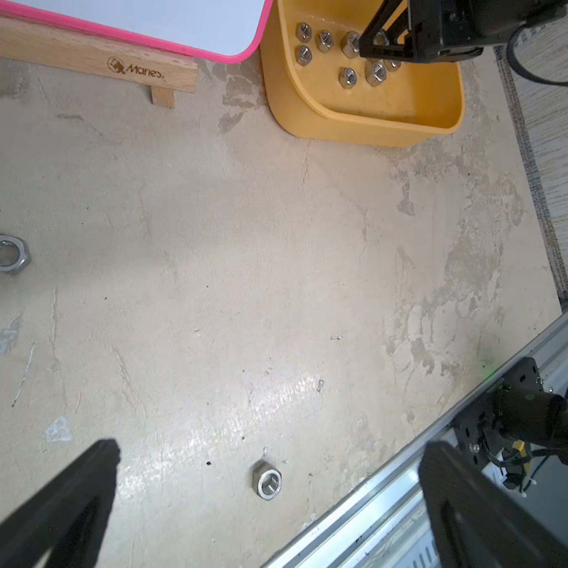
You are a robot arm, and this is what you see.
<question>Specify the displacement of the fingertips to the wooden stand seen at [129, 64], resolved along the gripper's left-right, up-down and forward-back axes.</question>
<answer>Left by 0.098m, then up by 0.111m, then forward by 0.192m</answer>
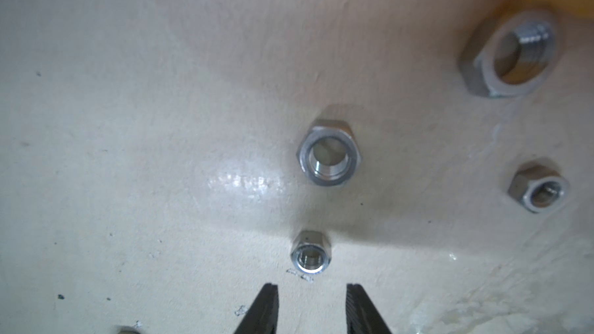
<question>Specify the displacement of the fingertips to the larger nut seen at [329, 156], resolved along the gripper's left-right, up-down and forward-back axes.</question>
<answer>Right by 0.007m, then up by 0.049m, then forward by 0.032m</answer>
